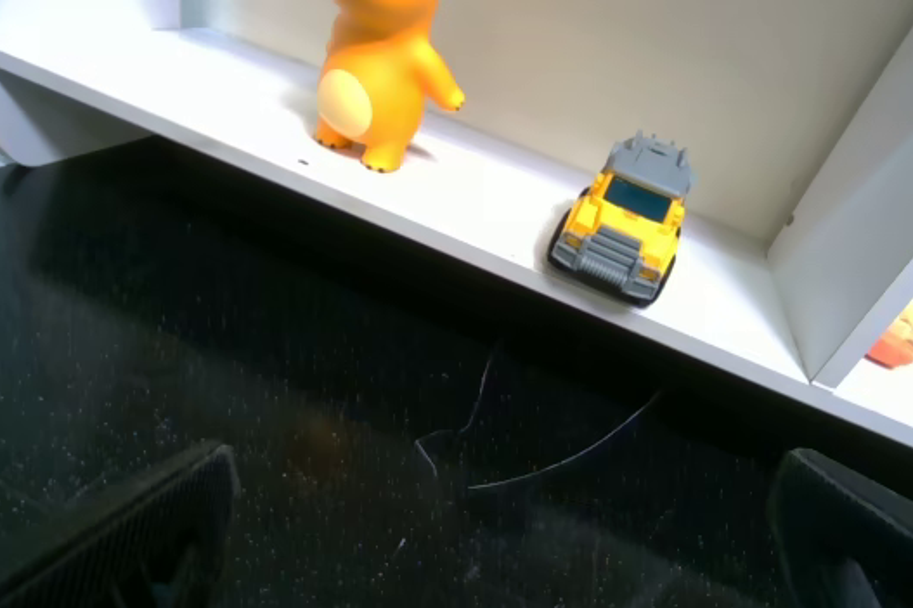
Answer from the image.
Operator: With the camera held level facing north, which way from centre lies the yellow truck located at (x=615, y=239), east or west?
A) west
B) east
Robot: B
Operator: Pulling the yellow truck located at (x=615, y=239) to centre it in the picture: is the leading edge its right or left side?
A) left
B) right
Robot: A
